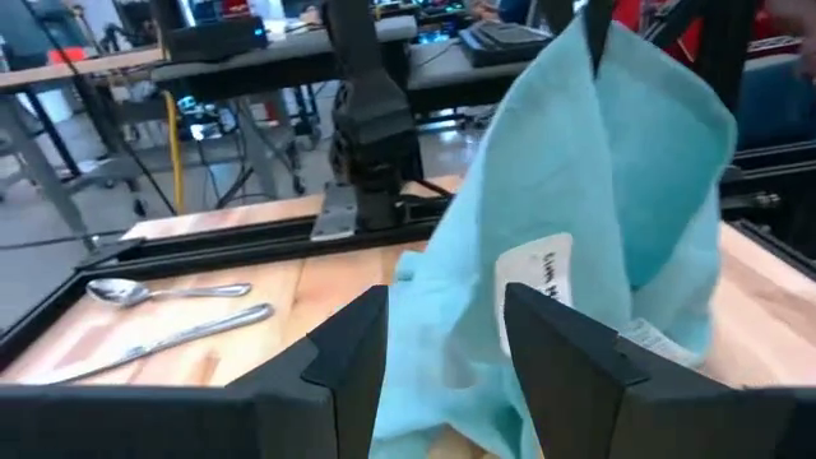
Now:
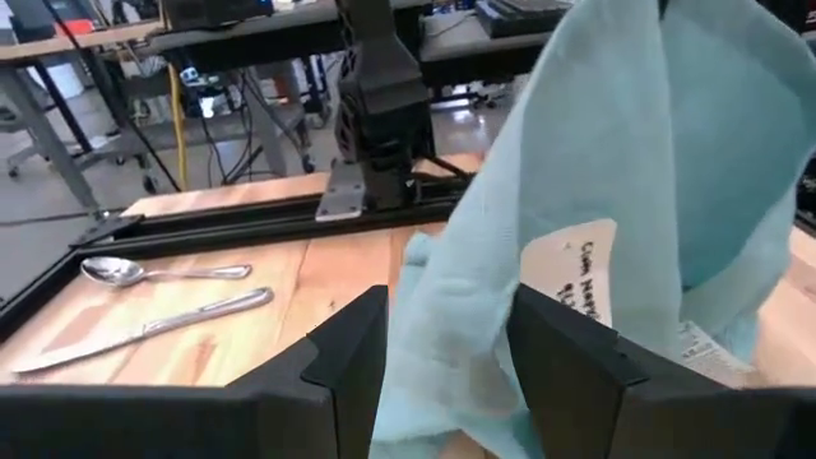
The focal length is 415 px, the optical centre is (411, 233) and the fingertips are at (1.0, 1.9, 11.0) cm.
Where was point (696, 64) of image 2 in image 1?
[632, 104]
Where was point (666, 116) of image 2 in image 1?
[605, 152]
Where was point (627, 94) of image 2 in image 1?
[570, 133]
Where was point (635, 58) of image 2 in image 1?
[577, 108]
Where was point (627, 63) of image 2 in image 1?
[571, 111]
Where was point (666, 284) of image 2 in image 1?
[617, 288]
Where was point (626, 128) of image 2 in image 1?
[574, 162]
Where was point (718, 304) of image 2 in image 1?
[662, 302]
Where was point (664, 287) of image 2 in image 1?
[616, 290]
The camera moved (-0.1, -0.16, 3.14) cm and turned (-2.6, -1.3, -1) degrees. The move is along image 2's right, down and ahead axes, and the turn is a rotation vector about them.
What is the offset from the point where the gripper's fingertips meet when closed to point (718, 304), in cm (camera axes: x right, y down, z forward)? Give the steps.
Match in image 1: (662, 302)
Lens distortion: small
Corrected for the turn = (662, 302) rotated by (2.6, 1.3, 1) degrees = (672, 288)
Disparity in x = 672 - 718 = -46 px
Pixels from centre = 672 - 411 = 261 px
Depth = (focal length * move right - pixels from centre * move ahead) / disparity = (415 * (-0.1) - 261 * 3.14) / (-46) = (-41.5 - 819.54) / (-46) = -861.04 / (-46) = 18.7 cm
Right of the camera: about 14.0 cm
Down from the camera: about 3.2 cm
Offset = (right, down, depth) - fingertips = (14.0, 3.2, 18.7) - (1.0, 1.9, 11.0) = (13.0, 1.3, 7.7) cm
Would closing now pinch that exact spot? no
